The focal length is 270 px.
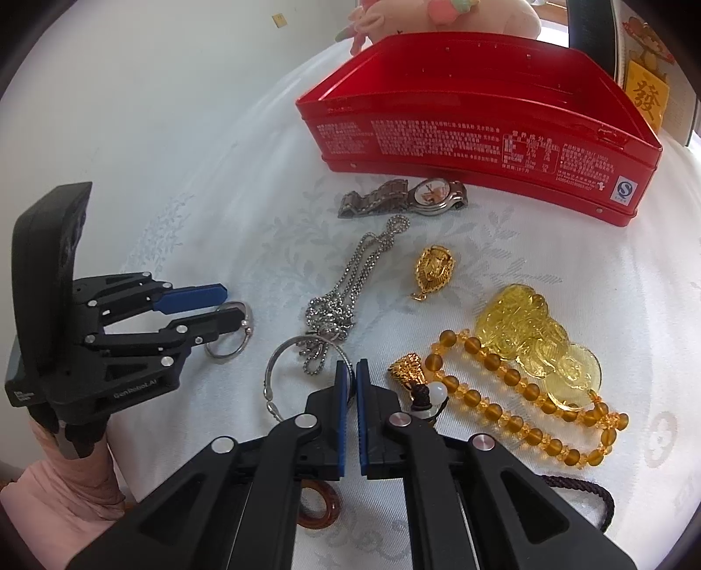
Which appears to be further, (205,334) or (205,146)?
(205,146)

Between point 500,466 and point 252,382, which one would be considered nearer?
point 500,466

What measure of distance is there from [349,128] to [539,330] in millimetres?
166

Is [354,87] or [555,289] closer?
[555,289]

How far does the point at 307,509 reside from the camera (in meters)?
0.104

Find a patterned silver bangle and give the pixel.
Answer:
(280, 355)

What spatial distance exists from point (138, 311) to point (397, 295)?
17.7cm

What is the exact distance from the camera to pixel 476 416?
0.334 ft

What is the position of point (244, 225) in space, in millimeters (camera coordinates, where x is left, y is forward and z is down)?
(94, 219, -65)

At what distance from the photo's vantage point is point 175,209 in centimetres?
31.5

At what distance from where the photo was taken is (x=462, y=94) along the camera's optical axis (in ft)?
0.329

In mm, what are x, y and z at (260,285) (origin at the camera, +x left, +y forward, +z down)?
(62, 179, -9)

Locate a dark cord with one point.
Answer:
(601, 492)

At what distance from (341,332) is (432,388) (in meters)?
0.057

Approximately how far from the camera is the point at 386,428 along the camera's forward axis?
0.250 ft

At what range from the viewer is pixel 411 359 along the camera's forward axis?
12.2 cm

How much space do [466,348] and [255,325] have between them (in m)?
0.125

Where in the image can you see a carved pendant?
(525, 350)

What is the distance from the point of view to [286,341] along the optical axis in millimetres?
151

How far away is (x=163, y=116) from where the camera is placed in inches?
14.13
